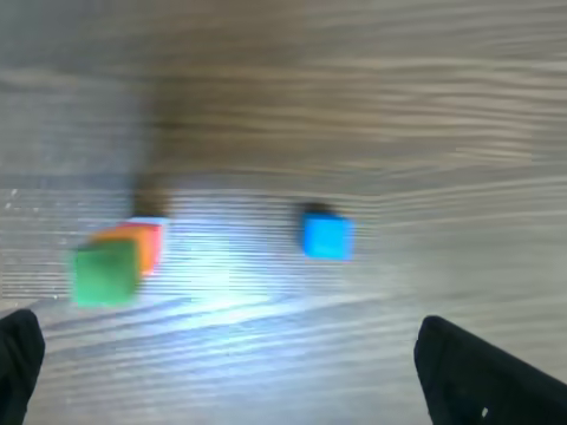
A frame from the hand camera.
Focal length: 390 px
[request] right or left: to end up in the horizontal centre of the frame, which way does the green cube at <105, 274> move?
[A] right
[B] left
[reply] [A] right
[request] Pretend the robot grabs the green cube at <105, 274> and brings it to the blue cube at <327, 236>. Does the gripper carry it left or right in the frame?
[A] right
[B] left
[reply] [A] right
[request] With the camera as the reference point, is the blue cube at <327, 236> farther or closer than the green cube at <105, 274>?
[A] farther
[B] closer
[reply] [A] farther
